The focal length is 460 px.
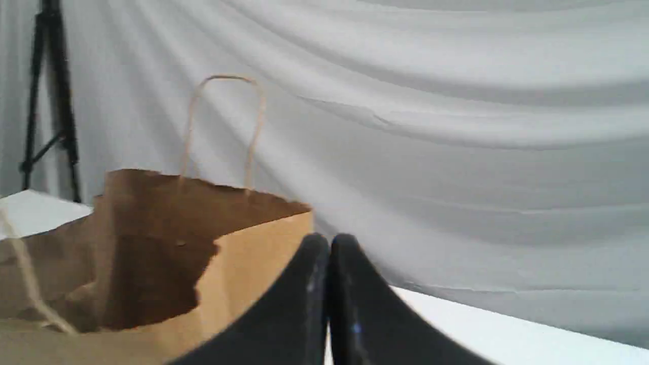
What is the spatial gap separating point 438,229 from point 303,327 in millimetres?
1153

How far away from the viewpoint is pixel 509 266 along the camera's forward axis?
3.799 ft

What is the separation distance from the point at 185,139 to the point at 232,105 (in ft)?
0.632

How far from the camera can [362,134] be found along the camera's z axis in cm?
114.4

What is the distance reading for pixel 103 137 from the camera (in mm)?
1448

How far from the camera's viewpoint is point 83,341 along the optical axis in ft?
0.778

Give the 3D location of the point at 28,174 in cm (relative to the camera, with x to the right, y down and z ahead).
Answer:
(-94.6, 5.7, 146.3)

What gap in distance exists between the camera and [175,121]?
1.316 m

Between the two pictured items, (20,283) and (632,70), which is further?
(632,70)

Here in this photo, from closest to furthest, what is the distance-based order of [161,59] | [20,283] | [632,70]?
[20,283] → [632,70] → [161,59]

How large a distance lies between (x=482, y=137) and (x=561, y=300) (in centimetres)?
46.1

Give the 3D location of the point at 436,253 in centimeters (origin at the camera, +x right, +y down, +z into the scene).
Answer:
(27.8, 25.2, 120.4)

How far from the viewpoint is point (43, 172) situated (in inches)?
58.40

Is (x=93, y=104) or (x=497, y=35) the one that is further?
(x=93, y=104)

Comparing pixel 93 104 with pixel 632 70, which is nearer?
pixel 632 70

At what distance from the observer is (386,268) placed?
1264 mm

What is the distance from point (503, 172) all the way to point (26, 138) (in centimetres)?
137.6

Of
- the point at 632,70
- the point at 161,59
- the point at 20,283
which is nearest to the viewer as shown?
the point at 20,283

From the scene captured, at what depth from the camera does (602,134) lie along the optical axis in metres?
0.961

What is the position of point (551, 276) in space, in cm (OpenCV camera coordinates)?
(53.6, 29.1, 112.7)

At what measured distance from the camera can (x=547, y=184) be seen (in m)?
1.047

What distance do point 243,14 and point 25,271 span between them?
922mm

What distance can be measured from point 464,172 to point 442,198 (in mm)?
90
